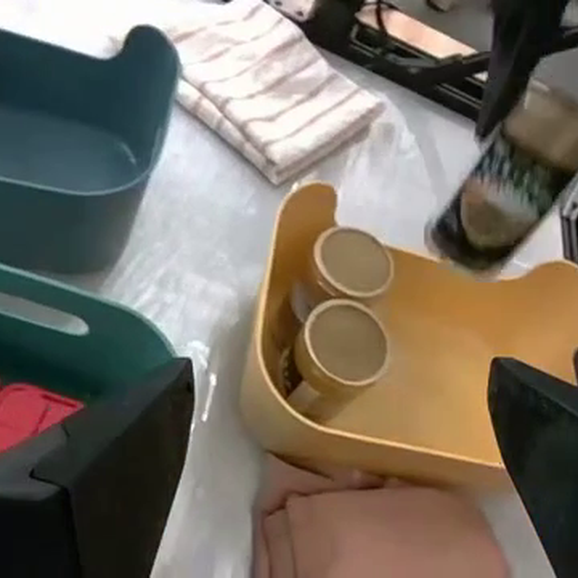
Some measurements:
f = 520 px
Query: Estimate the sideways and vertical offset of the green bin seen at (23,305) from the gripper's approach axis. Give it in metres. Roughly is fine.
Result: Go 0.17 metres left and 0.05 metres down.
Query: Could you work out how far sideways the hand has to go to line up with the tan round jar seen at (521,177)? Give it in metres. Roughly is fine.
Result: Something like 0.11 metres right.
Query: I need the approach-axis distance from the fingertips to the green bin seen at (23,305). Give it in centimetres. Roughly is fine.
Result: About 18 centimetres, forward only.
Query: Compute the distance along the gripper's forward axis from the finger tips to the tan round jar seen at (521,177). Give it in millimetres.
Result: Around 196 millimetres to go.
